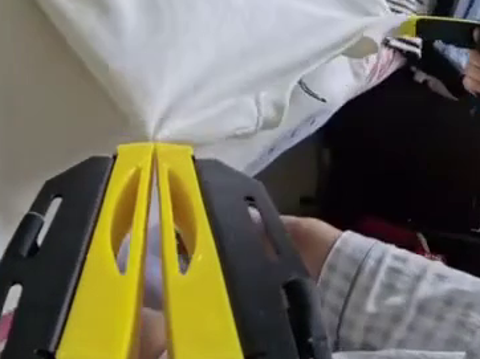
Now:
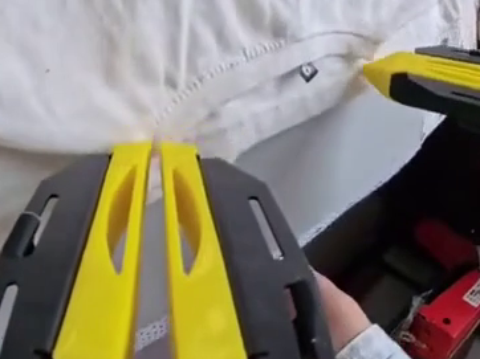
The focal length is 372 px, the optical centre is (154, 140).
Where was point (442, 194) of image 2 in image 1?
[374, 193]
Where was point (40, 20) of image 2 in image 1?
out of view
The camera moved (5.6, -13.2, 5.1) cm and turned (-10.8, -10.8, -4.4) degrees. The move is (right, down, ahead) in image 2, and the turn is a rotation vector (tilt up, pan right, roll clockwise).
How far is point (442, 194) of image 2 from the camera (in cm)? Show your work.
In image 1: (374, 193)
Lens distortion: too large to triangulate
Estimated depth: about 100.8 cm
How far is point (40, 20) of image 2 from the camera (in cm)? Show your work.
In image 1: out of view, so can't triangulate
Estimated depth: about 14.9 cm
